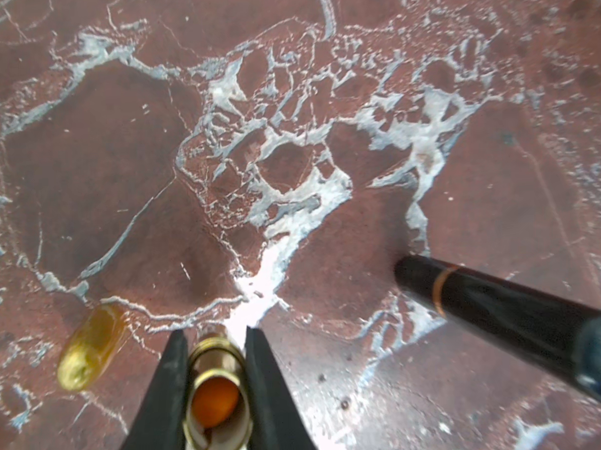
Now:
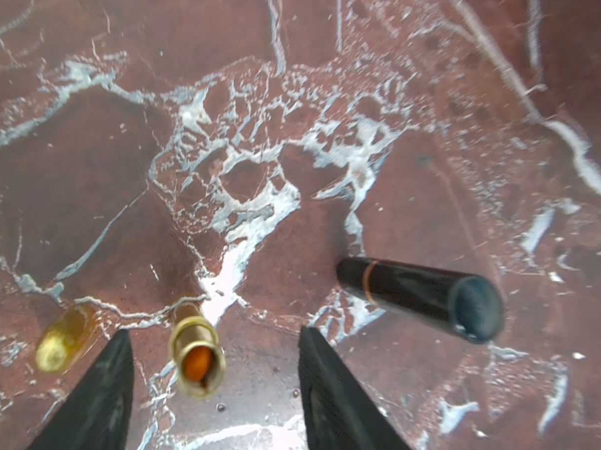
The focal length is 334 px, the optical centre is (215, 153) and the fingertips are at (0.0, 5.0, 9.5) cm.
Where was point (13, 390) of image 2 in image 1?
[42, 391]
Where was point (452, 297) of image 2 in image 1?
[579, 345]
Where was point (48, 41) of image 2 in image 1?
[58, 11]
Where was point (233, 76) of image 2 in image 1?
[272, 43]
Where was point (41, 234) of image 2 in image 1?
[63, 229]
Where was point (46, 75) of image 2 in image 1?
[58, 50]
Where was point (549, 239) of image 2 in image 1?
out of view
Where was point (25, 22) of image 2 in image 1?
out of view
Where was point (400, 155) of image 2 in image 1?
[477, 133]
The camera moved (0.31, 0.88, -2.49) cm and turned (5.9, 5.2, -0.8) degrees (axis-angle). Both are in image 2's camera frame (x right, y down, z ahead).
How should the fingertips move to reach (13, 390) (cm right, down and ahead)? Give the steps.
Match in image 1: (42, 391)
Lens distortion: small
Corrected for the turn = (42, 391) rotated by (-5.9, -5.2, 0.8) degrees = (-20, 460)
Shift in y = 460 - 390 = 70 px
Pixels from centre = 460 - 153 = 307 px
Depth = (focal length * move down - pixels from centre * move ahead) / shift = (334 * 0.88 - 307 * (-2.49)) / 70 = (293.92 - (-764.43)) / 70 = 1058.35 / 70 = 15.1 cm
Right of the camera: about -9.2 cm
Down from the camera: about 10.1 cm
From the fingertips = (right, down, depth) - fingertips = (-9.2, 10.1, 15.1) - (0.0, 5.0, 9.5) = (-9.2, 5.1, 5.6) cm
Is that point where the fingertips would close? no
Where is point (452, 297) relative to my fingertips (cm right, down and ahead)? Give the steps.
Match in image 1: (579, 345)
Lens distortion: small
Corrected for the turn = (579, 345) rotated by (-5.9, -5.2, 0.8) degrees = (536, 378)
Shift in x = 536 - 452 = 84 px
Pixels from centre = 536 - 215 = 321 px
Depth = (focal length * move right - pixels from centre * move ahead) / shift = (334 * 0.31 - 321 * (-2.49)) / 84 = (103.54 - (-799.29)) / 84 = 902.83 / 84 = 10.7 cm
Right of the camera: about 7.6 cm
Down from the camera: about 4.4 cm
From the fingertips = (right, down, depth) - fingertips = (7.6, 4.4, 10.7) - (0.0, 5.0, 9.5) = (7.6, -0.6, 1.2) cm
Is that point where the fingertips would close? no
